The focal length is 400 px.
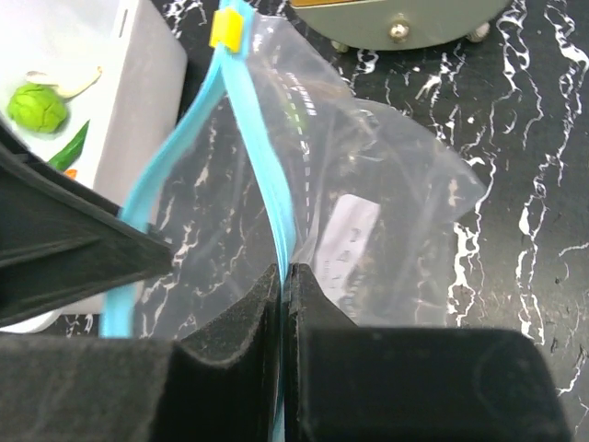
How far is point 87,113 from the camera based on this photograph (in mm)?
607

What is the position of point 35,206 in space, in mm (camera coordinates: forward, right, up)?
(169, -108, 6)

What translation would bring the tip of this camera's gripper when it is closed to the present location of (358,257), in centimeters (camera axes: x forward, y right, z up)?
(26.1, 7.0, -1.9)

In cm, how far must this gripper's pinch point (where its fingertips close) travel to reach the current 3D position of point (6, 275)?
11.6

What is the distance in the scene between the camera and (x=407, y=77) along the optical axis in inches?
17.90

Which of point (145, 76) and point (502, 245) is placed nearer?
point (502, 245)

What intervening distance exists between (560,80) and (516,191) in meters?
0.128

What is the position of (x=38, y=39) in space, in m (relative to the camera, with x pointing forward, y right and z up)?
(0.593, -0.375, 0.266)

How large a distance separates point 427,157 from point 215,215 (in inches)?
9.68

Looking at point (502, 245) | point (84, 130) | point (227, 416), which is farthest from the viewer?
point (84, 130)

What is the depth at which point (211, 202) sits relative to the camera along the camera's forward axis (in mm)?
476

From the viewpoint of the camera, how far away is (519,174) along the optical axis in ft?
1.264

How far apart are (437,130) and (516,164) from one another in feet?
0.285

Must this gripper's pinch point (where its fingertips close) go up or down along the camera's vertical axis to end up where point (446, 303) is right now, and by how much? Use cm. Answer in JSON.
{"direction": "down", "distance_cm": 6.0}

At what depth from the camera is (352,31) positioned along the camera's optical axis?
1.416 ft

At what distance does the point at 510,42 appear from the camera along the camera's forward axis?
0.426 meters

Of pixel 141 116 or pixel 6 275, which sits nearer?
pixel 6 275

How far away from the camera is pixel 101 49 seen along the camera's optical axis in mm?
608

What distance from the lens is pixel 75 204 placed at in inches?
6.90

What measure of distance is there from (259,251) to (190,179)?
0.418 feet

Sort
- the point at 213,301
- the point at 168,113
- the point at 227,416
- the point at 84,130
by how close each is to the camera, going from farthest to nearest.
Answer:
the point at 84,130 > the point at 168,113 > the point at 213,301 > the point at 227,416

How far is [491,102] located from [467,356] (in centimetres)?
45.0

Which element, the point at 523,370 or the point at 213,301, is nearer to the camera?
the point at 523,370

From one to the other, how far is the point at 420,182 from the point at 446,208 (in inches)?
1.49

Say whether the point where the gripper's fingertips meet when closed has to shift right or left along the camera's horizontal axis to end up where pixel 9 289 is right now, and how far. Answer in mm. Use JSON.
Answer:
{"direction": "left", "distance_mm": 114}

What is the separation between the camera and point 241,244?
1.496 ft

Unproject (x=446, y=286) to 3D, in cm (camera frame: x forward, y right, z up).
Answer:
(37.8, 14.7, -6.3)
